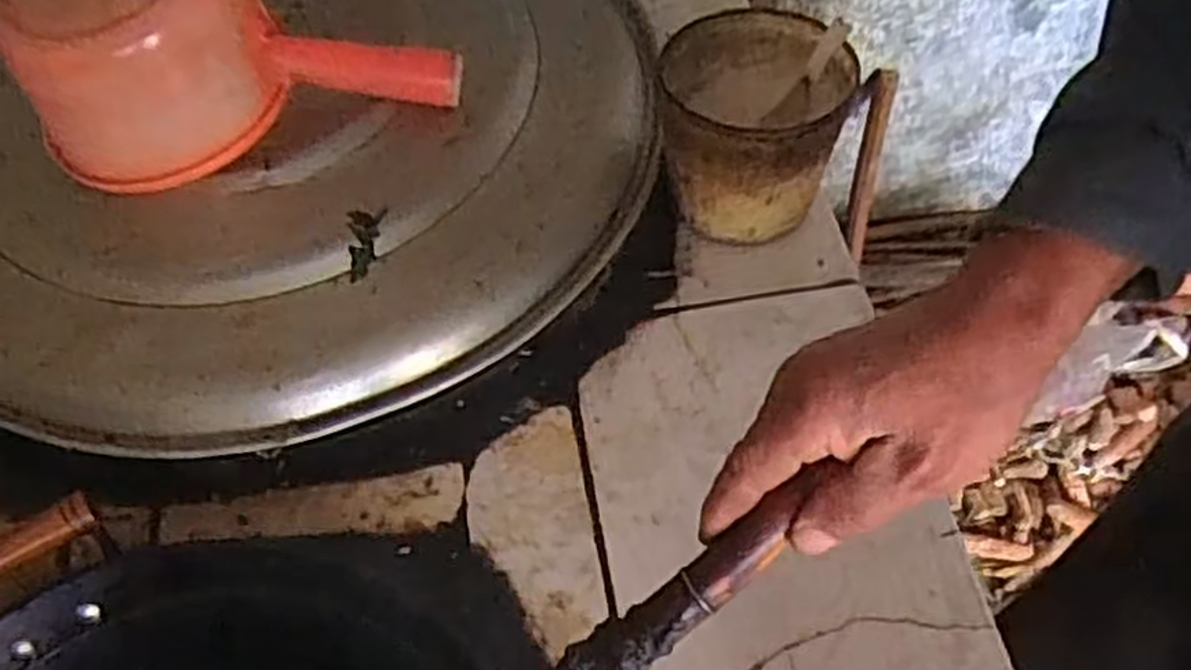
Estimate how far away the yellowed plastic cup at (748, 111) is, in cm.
62.9
